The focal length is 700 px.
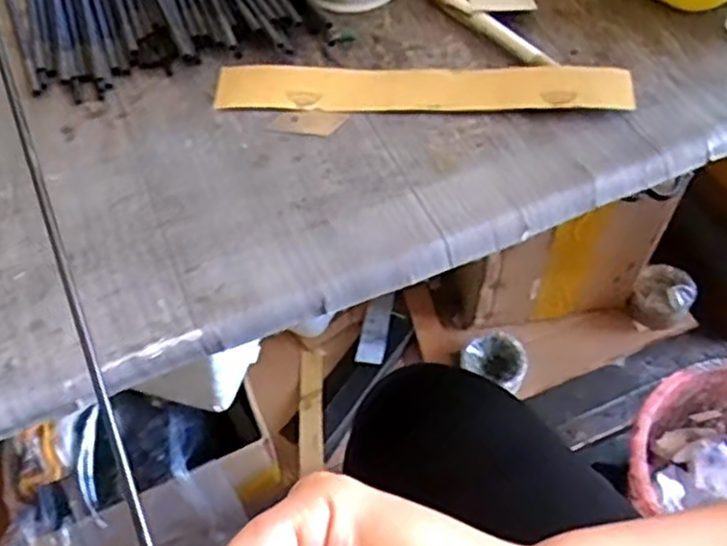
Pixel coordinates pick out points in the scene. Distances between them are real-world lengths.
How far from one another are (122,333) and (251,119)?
0.467ft

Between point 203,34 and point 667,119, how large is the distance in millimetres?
271

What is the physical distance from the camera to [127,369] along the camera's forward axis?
0.317m

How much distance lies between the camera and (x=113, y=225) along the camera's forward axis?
359 millimetres

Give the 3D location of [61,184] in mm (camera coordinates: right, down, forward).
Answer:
(-161, -47, 375)

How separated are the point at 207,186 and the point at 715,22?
1.039 feet

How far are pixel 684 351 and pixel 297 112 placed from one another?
1037 millimetres

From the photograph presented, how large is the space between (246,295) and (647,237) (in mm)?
766

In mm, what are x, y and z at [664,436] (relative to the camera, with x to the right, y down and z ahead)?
(444, 241, 1038)

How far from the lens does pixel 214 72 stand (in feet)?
1.366

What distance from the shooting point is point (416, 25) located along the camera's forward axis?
43.2 cm

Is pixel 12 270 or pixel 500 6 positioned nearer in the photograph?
pixel 12 270

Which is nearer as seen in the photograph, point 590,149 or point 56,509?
point 590,149

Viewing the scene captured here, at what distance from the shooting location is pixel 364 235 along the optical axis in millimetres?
345

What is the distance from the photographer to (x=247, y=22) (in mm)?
420

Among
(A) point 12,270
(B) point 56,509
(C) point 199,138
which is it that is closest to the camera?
(A) point 12,270

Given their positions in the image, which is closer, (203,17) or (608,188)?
(608,188)

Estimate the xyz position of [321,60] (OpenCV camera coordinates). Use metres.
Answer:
(-0.025, -0.127, 0.422)

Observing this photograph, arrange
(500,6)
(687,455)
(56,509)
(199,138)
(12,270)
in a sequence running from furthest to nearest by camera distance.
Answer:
1. (687,455)
2. (56,509)
3. (500,6)
4. (199,138)
5. (12,270)

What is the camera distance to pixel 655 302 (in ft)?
3.435

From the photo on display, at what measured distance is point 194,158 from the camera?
382 millimetres

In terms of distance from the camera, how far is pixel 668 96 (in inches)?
15.29

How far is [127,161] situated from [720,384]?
0.836m
